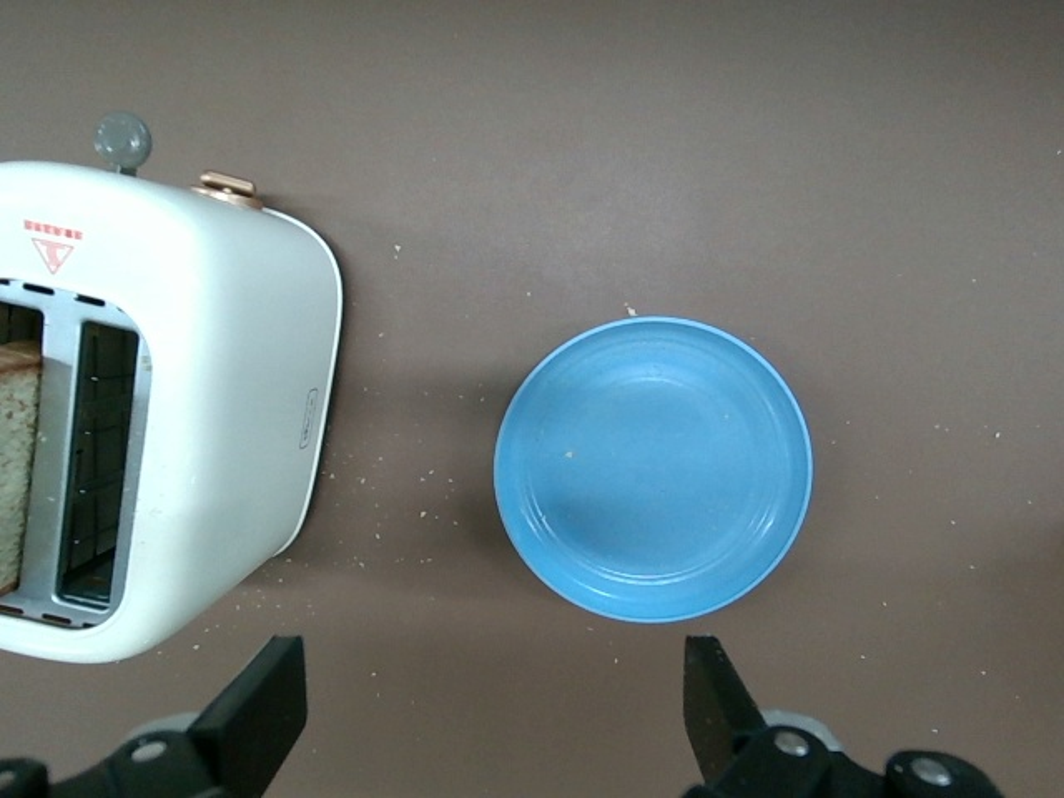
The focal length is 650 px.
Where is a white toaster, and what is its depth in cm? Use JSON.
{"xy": [178, 308], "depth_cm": 26.5}
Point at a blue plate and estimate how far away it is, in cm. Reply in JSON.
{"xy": [655, 453], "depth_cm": 42.2}
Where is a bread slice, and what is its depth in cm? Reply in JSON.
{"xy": [20, 358], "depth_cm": 26.7}
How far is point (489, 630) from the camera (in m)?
0.454
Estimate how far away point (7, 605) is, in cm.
28.9
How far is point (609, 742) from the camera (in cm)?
46.4
